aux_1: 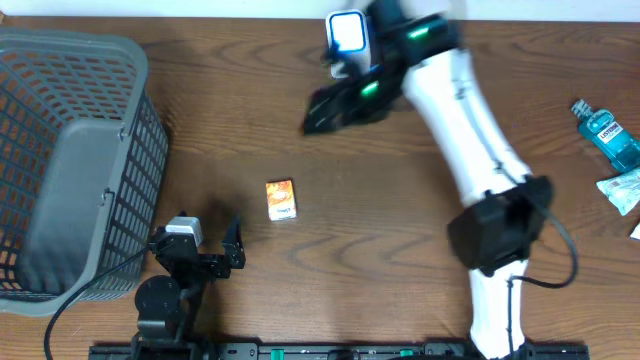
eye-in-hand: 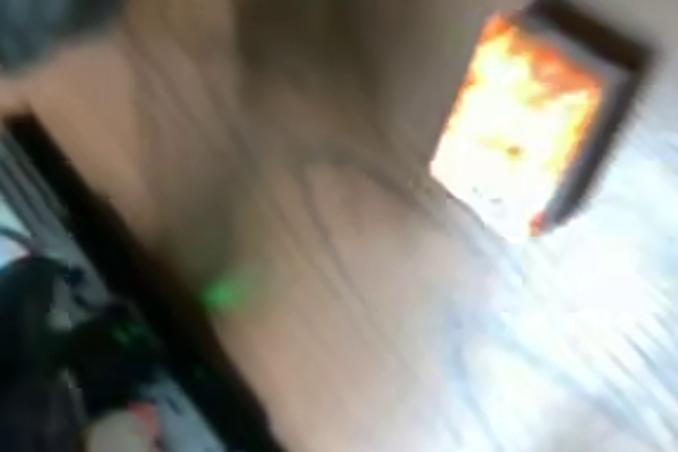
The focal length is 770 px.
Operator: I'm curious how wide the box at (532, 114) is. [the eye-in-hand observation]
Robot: To grasp the box at (532, 114), the gripper must open about 6.1 cm.
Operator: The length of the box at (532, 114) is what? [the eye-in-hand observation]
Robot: The true length of the box at (532, 114), not its pixel size, is 8.8 cm.
